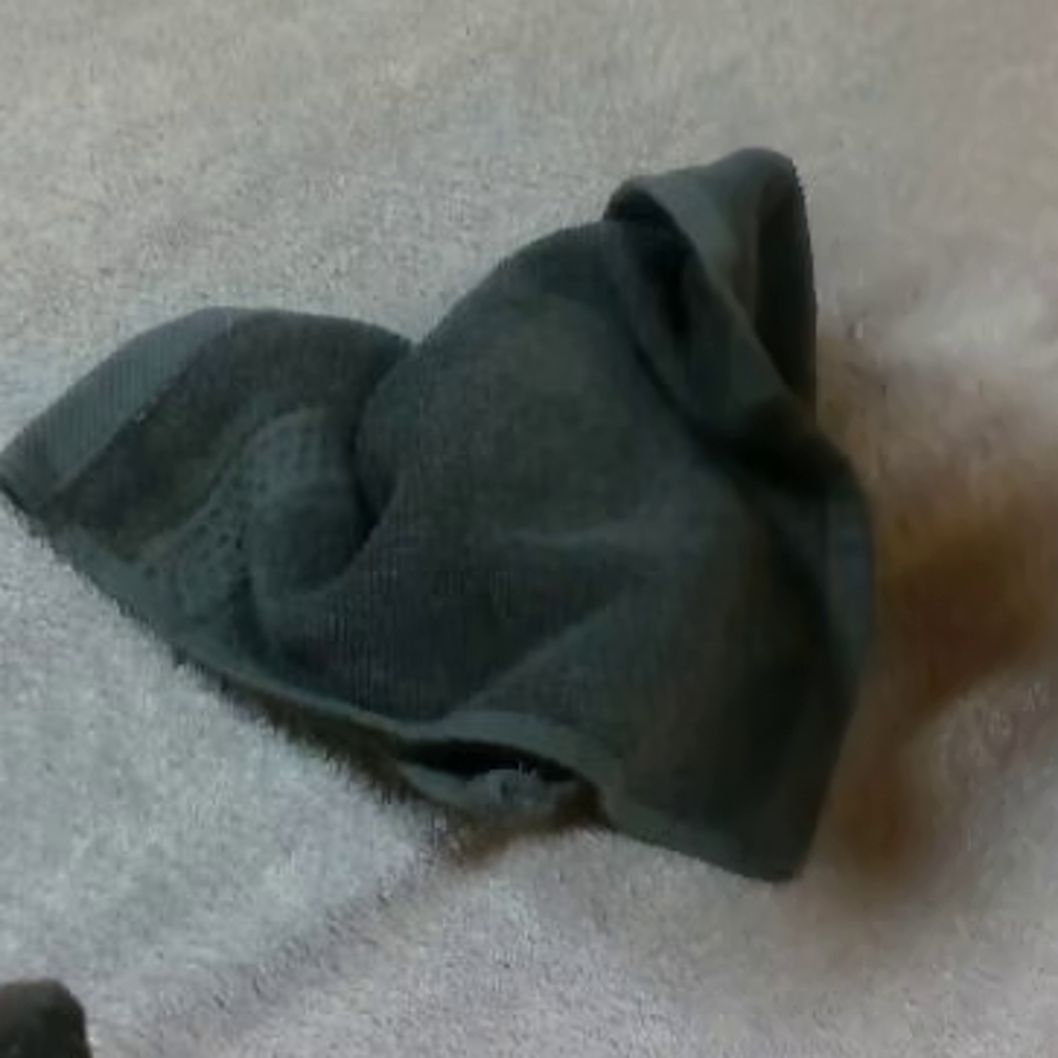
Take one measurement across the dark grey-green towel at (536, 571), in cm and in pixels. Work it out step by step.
True size ≈ 17.9 cm
Opposite edges: (189, 661), (858, 489)
Apparent size = √((858 − 189)² + (661 − 489)²) = 691 px
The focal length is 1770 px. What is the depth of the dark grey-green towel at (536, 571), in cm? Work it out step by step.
Distance = focal length × true size ÷ apparent size = 1770 × 17.9 ÷ 691 = 45.9 cm
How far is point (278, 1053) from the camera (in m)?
0.39
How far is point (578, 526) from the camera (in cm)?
45.7
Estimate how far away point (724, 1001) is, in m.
0.42
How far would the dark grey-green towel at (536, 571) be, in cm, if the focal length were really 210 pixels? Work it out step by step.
Distance = focal length × true size ÷ apparent size = 210 × 17.9 ÷ 691 = 5.4 cm
